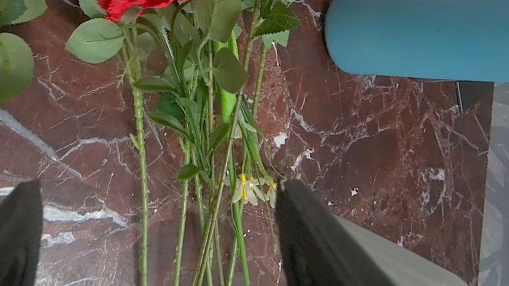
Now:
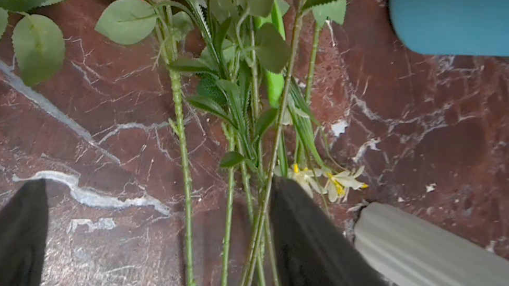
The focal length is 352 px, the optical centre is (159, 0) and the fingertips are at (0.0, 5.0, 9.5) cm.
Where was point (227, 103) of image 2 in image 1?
[185, 118]
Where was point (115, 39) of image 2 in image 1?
[83, 58]
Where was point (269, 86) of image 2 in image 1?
[223, 103]
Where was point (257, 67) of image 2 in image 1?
[213, 86]
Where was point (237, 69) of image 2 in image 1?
[195, 87]
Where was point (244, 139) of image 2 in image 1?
[199, 152]
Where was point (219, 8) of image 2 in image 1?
[182, 32]
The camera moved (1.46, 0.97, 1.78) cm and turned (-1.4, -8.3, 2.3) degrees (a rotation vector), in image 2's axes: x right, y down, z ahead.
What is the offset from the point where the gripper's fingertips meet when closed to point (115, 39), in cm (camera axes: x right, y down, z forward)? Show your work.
In image 1: (83, 58)
Lens distortion: small
Corrected for the turn = (83, 58) rotated by (1.4, 8.3, -2.3) degrees = (137, 50)
Parallax in x = 137 - 115 = 22 px
Pixels from centre = 137 - 159 = -22 px
Depth = (focal length × move right - pixels from centre × move ahead) / parallax = (352 × 1.46 - (-22) × 1.78) / 22 = (513.92 - (-39.16)) / 22 = 553.08 / 22 = 25.1 cm
Right of the camera ≈ -3.2 cm
Down from the camera ≈ 2.6 cm
From the fingertips = (right, down, depth) - fingertips = (-3.2, 2.6, 25.1) - (0.0, 5.0, 9.5) = (-3.2, -2.4, 15.6) cm
Between the fingers? no
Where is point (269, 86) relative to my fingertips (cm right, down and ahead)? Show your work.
In image 1: (223, 103)
Lens distortion: small, but non-square pixels can throw off triangulation
Estimated depth ≈ 27.0 cm
Right of the camera ≈ 8.4 cm
Down from the camera ≈ 6.2 cm
From the fingertips = (right, down, depth) - fingertips = (8.4, 6.2, 27.0) - (0.0, 5.0, 9.5) = (8.4, 1.2, 17.5) cm
Between the fingers? no
